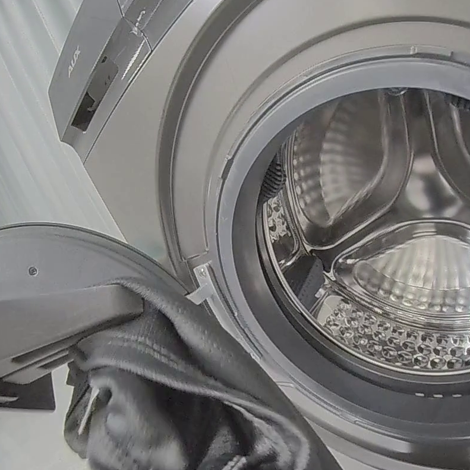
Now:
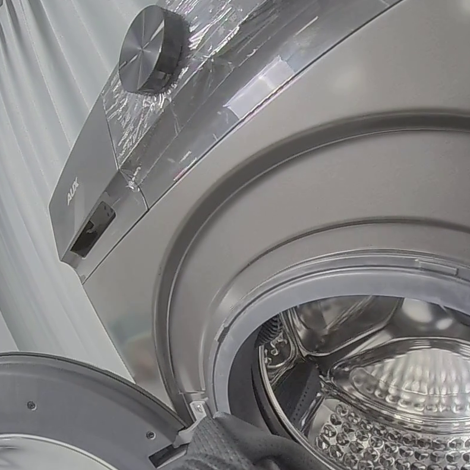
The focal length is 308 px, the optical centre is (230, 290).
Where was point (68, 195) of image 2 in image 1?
[69, 68]
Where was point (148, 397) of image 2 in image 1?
[148, 258]
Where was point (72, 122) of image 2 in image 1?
[65, 40]
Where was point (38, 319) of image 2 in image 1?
hidden
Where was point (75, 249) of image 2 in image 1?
[76, 124]
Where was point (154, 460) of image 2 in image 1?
hidden
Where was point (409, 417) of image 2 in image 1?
[413, 310]
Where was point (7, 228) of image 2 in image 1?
[2, 162]
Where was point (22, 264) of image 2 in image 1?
[20, 197]
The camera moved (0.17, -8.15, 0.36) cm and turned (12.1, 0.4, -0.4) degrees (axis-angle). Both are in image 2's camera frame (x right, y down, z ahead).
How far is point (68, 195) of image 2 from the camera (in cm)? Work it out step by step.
In image 1: (69, 68)
Lens distortion: too large to triangulate
Estimated depth ≈ 32.6 cm
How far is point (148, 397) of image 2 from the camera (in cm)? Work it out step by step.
In image 1: (148, 258)
Lens distortion: too large to triangulate
Estimated depth ≈ 33.2 cm
